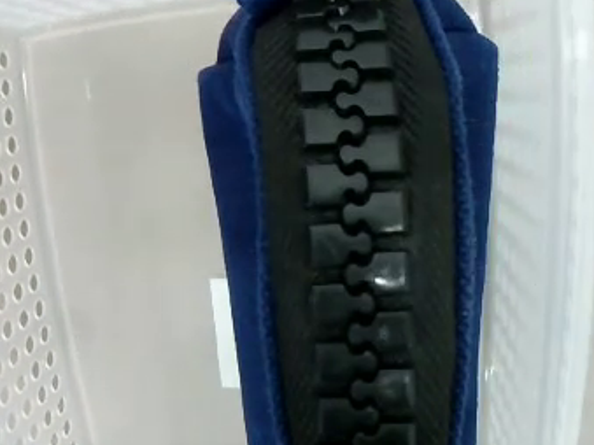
- Give the 3D distance separating pixel <307, 428> and pixel <125, 202>. Answer in millimeters. A rough figure will do. Answer in a sentence.
- They're about 191 mm apart.
- Give the 3D distance separating the pouch at pixel <356, 218> and pixel <293, 162>. Answer in millimeters. A rough figure will do. Answer in a sentence.
- They're about 11 mm apart.
- Give the 3D distance separating pixel <4, 437> and pixel <335, 218>. Answer in millimeters. A rough figure will do. Answer in a sentence.
- They're about 204 mm apart.
- Give the 3D distance separating pixel <332, 176> and pixel <275, 289>. Answer in millimeters. A rough figure will do. Answer in a sentence.
- They're about 17 mm apart.
- Let me know the depth of the pouch at pixel <356, 218>. Answer in millimeters. A rough figure will do. Answer in a sentence.
- The pouch at pixel <356, 218> sits about 74 mm away.
- Could you check which is nearer to the camera, pixel <307, 428> or pixel <125, 202>? Tell me briefly.
- Pixel <307, 428>, by the look of it.
